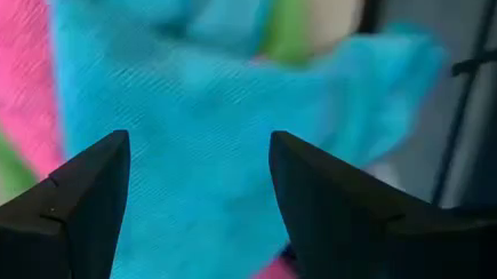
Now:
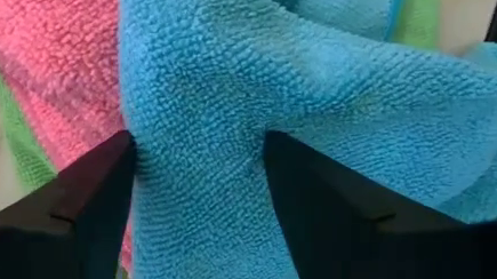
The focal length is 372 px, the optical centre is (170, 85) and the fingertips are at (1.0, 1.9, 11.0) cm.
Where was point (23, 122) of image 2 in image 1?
out of view
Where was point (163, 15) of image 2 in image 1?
[80, 55]
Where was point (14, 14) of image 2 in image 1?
out of view
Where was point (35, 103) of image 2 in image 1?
[1, 114]
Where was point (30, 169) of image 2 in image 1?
[5, 160]
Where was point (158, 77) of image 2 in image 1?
[80, 96]
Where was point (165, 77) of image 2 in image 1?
[85, 96]
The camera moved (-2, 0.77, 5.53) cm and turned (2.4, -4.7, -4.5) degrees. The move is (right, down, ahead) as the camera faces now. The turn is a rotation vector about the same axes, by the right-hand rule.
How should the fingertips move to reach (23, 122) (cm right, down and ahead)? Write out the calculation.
Same point in image 1: out of view, so can't triangulate
Depth ≈ 13.9 cm
Right of the camera = (x - centre x) × depth / focal length = (23 - 170) × 13.9 / 372 = -5.5 cm
Down from the camera = (y - centre y) × depth / focal length = (122 - 85) × 13.9 / 372 = 1.4 cm
From the fingertips = (right, down, depth) - fingertips = (-5.5, 1.4, 13.9) - (1.0, 1.9, 11.0) = (-6.5, -0.5, 2.9) cm
Between the fingers? no
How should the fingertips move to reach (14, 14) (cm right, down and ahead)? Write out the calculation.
Same point in image 1: out of view, so can't triangulate
Depth ≈ 10.1 cm
Right of the camera = (x - centre x) × depth / focal length = (14 - 170) × 10.1 / 372 = -4.2 cm
Down from the camera = (y - centre y) × depth / focal length = (14 - 85) × 10.1 / 372 = -1.9 cm
From the fingertips = (right, down, depth) - fingertips = (-4.2, -1.9, 10.1) - (1.0, 1.9, 11.0) = (-5.2, -3.8, -0.9) cm
Between the fingers? no
